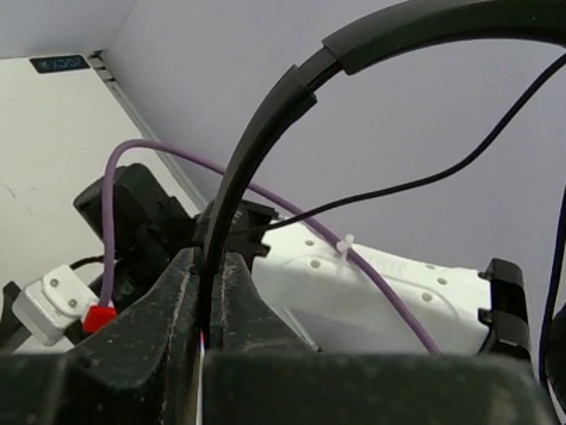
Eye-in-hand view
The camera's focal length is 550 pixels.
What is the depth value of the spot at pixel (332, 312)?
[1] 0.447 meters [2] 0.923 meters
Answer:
[1] 0.447 meters
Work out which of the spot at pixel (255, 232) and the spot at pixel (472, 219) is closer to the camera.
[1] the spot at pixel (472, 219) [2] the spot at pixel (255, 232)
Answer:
[2] the spot at pixel (255, 232)
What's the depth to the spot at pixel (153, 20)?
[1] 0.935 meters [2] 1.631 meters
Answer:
[1] 0.935 meters
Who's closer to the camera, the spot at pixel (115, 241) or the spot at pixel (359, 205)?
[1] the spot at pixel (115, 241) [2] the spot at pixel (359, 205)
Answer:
[1] the spot at pixel (115, 241)
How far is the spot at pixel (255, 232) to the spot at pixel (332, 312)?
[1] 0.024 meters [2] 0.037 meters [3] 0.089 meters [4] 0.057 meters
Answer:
[3] 0.089 meters
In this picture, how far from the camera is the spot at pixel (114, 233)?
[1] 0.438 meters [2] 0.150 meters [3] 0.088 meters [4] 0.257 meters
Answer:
[1] 0.438 meters
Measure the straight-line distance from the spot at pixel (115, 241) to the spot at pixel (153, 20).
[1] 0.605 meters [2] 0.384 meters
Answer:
[1] 0.605 meters
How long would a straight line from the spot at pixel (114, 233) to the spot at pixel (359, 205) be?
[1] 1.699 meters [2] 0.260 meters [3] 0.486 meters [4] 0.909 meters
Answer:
[3] 0.486 meters
